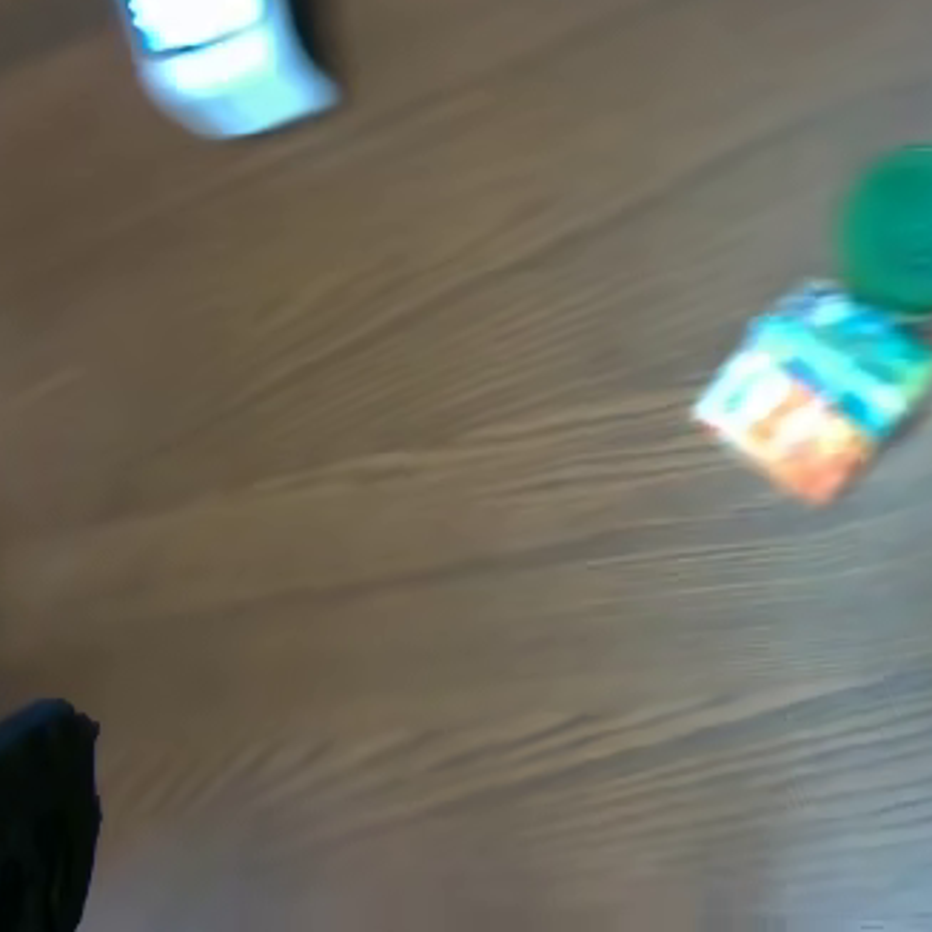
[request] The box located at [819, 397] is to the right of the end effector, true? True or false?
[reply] true
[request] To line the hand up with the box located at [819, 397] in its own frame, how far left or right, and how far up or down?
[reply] right: 10.9 cm, down: 10.0 cm
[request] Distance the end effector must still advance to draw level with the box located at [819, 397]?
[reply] approximately 32.4 cm
